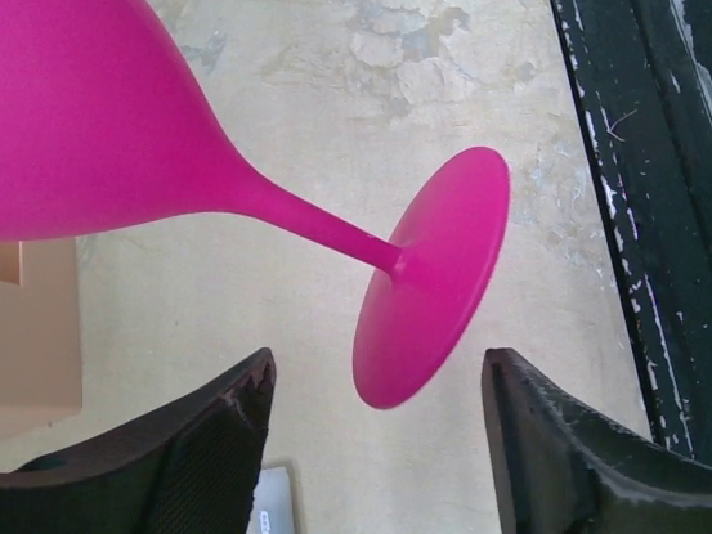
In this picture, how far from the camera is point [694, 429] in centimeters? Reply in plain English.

Roughly 24 centimeters from the viewpoint.

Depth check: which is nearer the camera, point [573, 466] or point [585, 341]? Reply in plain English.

The closer one is point [573, 466].

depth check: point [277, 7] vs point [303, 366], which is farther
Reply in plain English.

That's point [277, 7].

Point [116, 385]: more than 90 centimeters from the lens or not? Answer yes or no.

no

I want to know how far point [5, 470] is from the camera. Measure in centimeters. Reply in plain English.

I'd estimate 41 centimeters.

